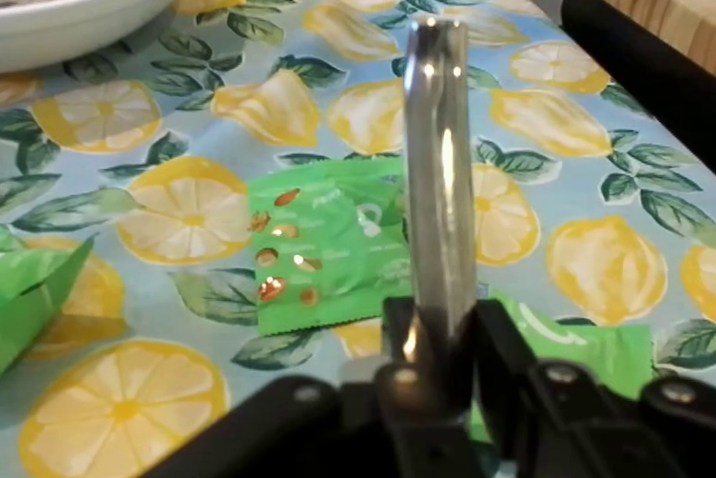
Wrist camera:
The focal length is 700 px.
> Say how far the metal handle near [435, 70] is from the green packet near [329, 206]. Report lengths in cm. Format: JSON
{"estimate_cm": 18.7}
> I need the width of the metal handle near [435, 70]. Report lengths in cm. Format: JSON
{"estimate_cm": 1.5}
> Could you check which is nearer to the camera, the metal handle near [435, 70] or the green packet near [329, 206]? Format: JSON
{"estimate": "metal handle"}
